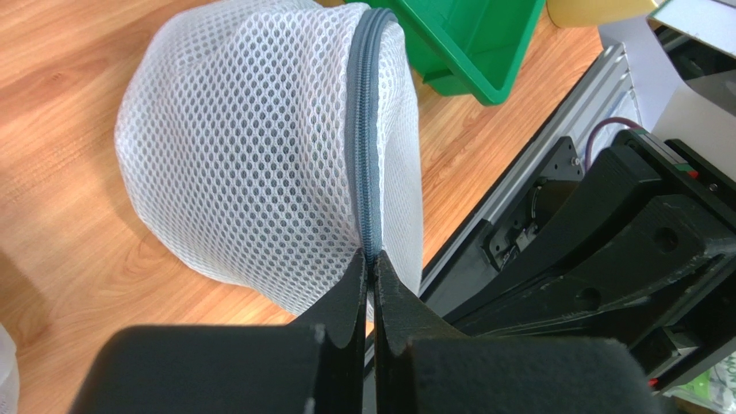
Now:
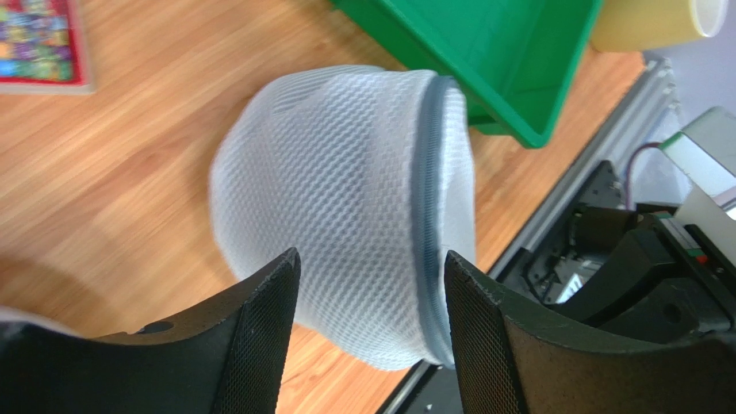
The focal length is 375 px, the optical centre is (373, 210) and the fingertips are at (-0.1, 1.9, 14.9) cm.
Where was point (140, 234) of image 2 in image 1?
[40, 167]
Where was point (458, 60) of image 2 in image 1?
[416, 6]
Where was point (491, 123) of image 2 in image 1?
[447, 76]
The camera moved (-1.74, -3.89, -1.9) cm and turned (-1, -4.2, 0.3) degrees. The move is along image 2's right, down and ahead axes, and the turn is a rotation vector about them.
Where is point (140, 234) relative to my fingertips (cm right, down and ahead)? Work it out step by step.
In image 1: (40, 167)
Lens distortion: small
Without the rotation = (40, 167) rotated by (1, 4.2, -0.3) degrees = (85, 165)
Disparity in y = 165 − 234 = -69 px
Pixels from centre = 165 − 210 = -45 px
Depth = (focal length × move down − pixels from centre × move ahead) ÷ disparity = (375 × (-3.89) − (-45) × (-1.9)) ÷ (-69) = (-1458.75 − 85.5) ÷ (-69) = -1544.25 ÷ (-69) = 22.4 cm
Right of the camera = (x − centre x) × depth ÷ focal length = (140 − 373) × 22.4 ÷ 375 = -13.9 cm
Down from the camera = (y − centre y) × depth ÷ focal length = (234 − 210) × 22.4 ÷ 375 = 1.4 cm
Offset = (right, down, depth) − fingertips = (-13.9, 1.4, 22.4) − (-0.1, 1.9, 14.9) = (-13.8, -0.5, 7.5) cm
Would closing now pinch that exact spot? no
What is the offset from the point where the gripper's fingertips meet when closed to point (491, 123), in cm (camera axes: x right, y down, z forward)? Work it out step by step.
In image 1: (447, 76)
Lens distortion: small
Without the rotation = (447, 76) rotated by (1, 4.2, -0.3) degrees = (476, 66)
Disparity in y = 66 − 123 = -57 px
Pixels from centre = 66 − 210 = -144 px
Depth = (focal length × move down − pixels from centre × move ahead) ÷ disparity = (375 × (-3.89) − (-144) × (-1.9)) ÷ (-57) = (-1458.75 − 273.6) ÷ (-57) = -1732.35 ÷ (-57) = 30.4 cm
Right of the camera = (x − centre x) × depth ÷ focal length = (491 − 373) × 30.4 ÷ 375 = 9.6 cm
Down from the camera = (y − centre y) × depth ÷ focal length = (123 − 210) × 30.4 ÷ 375 = -7.1 cm
Offset = (right, down, depth) − fingertips = (9.6, -7.1, 30.4) − (-0.1, 1.9, 14.9) = (9.7, -9.0, 15.5) cm
Would closing now pinch that exact spot? no
